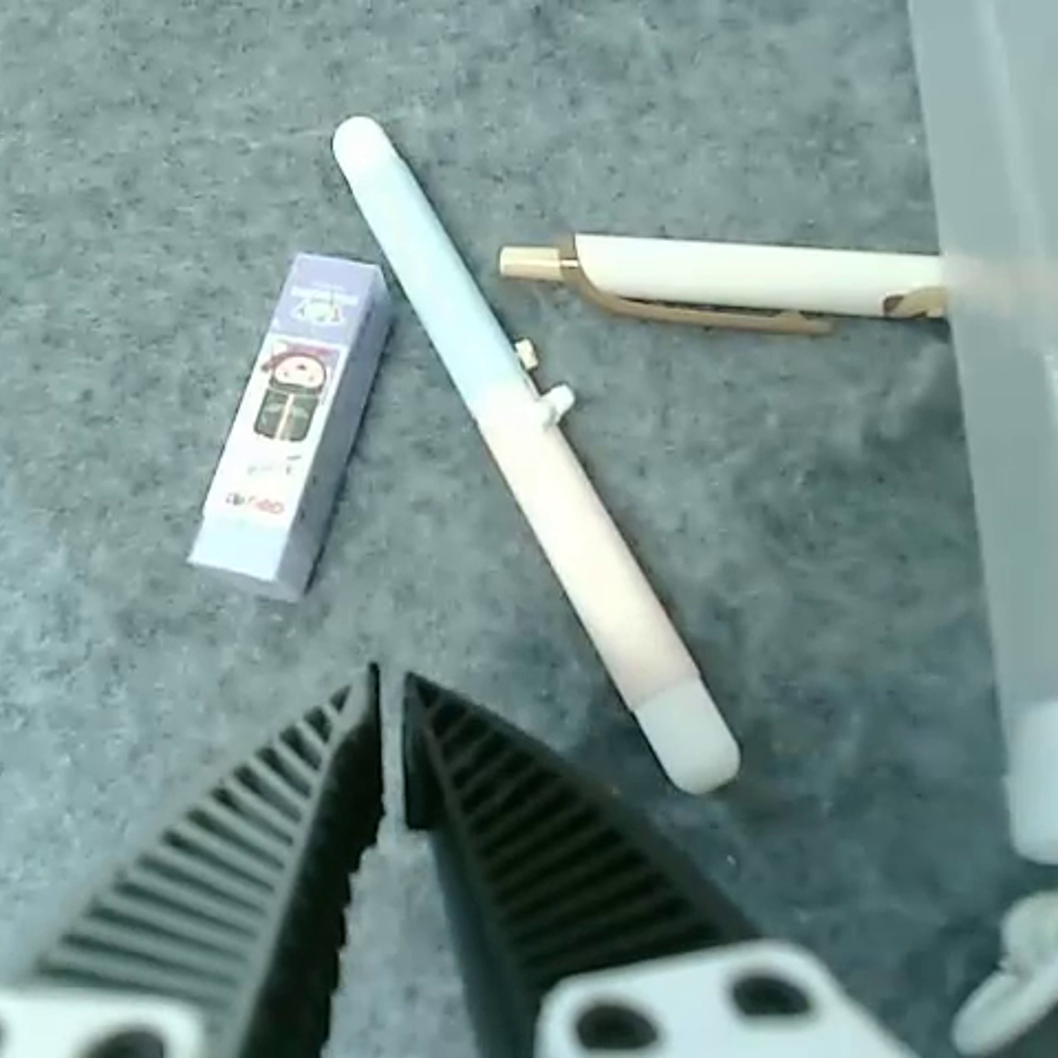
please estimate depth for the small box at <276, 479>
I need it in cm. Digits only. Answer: 16.2
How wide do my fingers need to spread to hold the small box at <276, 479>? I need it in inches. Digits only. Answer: 0.7
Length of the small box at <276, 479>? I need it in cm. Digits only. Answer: 5.7
